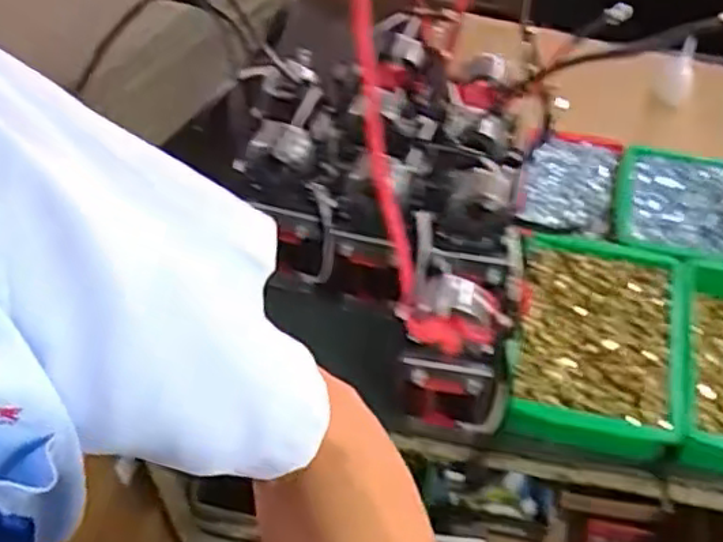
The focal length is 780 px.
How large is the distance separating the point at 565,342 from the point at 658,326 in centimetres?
11.0

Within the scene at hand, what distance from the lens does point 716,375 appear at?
33.10 inches

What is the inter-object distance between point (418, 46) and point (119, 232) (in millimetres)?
698

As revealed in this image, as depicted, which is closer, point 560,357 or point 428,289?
point 428,289

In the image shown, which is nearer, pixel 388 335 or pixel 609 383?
pixel 609 383

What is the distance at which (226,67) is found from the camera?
2.897ft

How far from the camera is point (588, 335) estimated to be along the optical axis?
32.79 inches

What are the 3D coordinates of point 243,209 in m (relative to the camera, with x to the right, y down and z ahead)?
(-0.060, -0.031, 0.403)

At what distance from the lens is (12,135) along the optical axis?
241 mm

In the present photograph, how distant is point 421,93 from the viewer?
2.988ft

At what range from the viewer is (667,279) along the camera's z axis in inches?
34.50

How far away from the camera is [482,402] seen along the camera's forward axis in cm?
76.0

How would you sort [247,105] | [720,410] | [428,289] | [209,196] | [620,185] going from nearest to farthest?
[209,196], [428,289], [720,410], [247,105], [620,185]

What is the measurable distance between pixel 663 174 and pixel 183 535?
0.843 meters

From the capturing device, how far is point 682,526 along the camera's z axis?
1.088 m

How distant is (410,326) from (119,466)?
0.498 m

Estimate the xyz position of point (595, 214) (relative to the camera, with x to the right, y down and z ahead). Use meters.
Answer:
(0.299, -0.072, 0.985)

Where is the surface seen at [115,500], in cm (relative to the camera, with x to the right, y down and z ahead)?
(-31.5, 29.4, 102.5)

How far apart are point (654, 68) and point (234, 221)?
93.9cm

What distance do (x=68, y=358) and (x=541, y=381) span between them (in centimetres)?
60.4

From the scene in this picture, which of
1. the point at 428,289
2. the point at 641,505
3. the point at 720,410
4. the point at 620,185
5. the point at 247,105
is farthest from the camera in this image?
the point at 641,505

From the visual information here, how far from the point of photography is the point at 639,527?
1.118m

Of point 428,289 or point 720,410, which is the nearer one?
point 428,289
